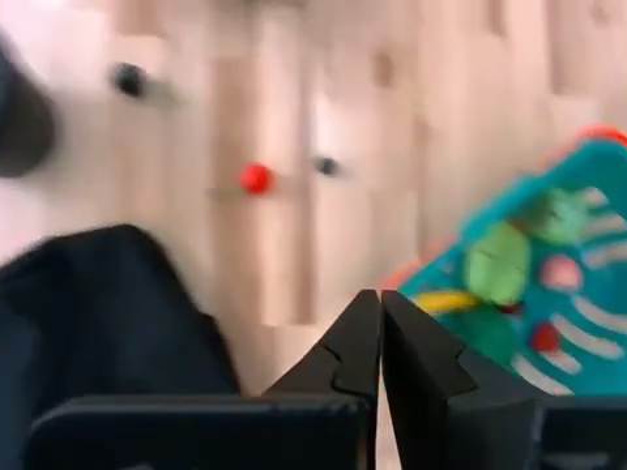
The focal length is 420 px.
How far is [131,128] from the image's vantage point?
36.4 cm

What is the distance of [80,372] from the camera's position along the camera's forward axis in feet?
1.040

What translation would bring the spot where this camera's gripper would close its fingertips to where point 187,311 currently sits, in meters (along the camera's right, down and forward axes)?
(-0.115, 0.039, 0.223)

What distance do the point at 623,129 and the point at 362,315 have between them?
418 millimetres

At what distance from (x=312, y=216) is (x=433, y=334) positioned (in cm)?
28.8

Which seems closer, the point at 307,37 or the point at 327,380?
the point at 327,380

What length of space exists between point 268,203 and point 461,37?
23.1cm

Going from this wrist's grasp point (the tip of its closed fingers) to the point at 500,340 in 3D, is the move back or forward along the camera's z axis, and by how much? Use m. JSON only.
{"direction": "forward", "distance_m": 0.212}

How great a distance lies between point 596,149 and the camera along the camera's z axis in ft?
0.889

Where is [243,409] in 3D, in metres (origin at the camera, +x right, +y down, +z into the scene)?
(-0.006, 0.014, 0.035)

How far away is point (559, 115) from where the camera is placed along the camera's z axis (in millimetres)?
373

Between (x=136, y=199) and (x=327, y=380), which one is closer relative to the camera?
(x=327, y=380)

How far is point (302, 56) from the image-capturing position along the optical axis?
37.1 centimetres

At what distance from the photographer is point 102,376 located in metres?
0.319

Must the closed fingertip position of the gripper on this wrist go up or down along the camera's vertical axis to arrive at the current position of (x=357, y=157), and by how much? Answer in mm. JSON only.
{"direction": "up", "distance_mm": 87}

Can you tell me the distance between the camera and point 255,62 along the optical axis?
37.0cm

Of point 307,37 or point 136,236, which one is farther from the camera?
point 307,37

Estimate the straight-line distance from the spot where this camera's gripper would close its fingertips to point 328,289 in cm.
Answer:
25.2

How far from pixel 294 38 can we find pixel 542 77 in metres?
0.230

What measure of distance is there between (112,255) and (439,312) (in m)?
0.265

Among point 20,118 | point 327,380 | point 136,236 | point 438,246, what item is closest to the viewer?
point 327,380

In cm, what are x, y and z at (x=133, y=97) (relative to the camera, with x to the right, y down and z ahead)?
(-14.9, -11.5, 36.6)

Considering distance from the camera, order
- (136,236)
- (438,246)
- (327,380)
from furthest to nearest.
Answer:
1. (438,246)
2. (136,236)
3. (327,380)

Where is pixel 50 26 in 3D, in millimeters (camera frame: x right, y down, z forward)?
(-218, -173, 368)

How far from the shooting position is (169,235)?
0.359m

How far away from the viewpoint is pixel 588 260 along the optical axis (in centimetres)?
35.9

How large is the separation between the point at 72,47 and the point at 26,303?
0.211 metres
